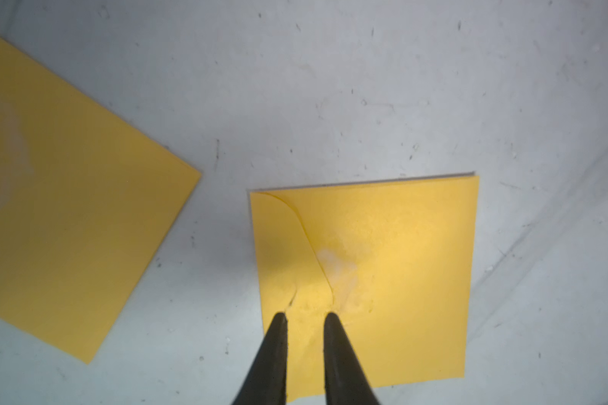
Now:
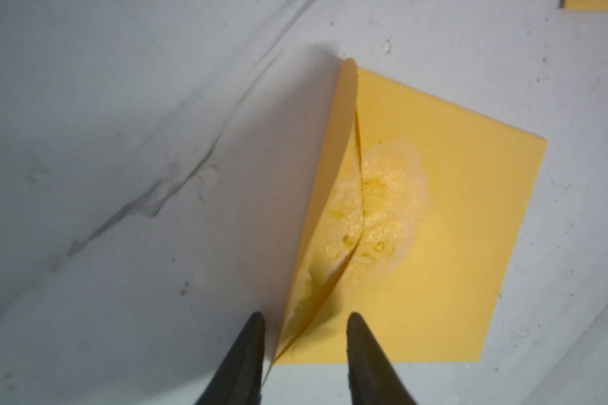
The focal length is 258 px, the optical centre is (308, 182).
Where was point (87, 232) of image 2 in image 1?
out of view
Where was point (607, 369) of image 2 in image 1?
[546, 317]
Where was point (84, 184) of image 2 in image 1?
out of view
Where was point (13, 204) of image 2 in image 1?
out of view
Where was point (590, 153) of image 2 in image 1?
[411, 59]
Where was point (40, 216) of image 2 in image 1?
out of view
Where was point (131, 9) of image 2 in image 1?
out of view
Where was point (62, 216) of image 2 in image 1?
out of view
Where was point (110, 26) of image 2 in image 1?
out of view
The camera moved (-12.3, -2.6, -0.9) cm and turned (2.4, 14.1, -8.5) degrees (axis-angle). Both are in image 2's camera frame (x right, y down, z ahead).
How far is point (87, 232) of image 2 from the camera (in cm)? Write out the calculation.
Same point in image 1: out of view, so can't triangulate
Estimated depth ≈ 7.7 cm
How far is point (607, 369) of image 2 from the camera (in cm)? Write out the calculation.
Same point in image 1: (546, 317)
Lens distortion: small, but non-square pixels can throw off triangulation
Estimated depth ≈ 17.6 cm
